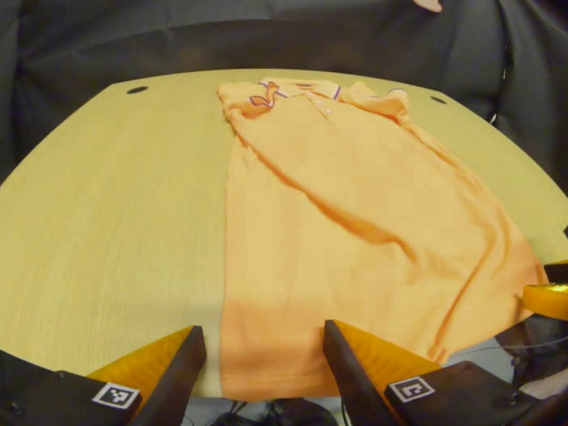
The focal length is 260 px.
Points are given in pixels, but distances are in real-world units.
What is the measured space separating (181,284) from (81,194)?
189 mm

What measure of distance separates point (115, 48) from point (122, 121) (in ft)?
1.622

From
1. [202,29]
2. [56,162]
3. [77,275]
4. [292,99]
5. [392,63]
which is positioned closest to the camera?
[77,275]

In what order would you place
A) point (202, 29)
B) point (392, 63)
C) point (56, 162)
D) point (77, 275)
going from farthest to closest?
point (392, 63), point (202, 29), point (56, 162), point (77, 275)

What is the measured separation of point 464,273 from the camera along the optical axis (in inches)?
7.54

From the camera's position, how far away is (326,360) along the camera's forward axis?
14.1cm

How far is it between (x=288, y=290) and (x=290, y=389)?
8.0cm

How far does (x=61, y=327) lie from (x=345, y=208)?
0.273 meters

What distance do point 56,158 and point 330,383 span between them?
1.569 ft

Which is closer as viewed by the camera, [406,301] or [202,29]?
[406,301]

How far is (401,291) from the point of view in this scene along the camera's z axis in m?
0.181

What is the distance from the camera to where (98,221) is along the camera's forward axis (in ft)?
0.679

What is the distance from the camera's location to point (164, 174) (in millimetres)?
266

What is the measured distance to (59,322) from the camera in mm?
126

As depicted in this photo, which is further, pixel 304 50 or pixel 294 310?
pixel 304 50

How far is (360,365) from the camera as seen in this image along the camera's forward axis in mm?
93

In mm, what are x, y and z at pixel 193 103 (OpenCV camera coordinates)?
(-166, -236, 428)

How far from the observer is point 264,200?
24.5 centimetres

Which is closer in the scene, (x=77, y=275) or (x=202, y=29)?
(x=77, y=275)

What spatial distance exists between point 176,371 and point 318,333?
99 millimetres

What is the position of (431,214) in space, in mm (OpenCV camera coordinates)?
(157, 1, 244)

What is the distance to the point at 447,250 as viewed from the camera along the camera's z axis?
8.27 inches

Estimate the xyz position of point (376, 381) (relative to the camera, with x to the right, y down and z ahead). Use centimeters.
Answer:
(3.9, 7.5, 7.8)
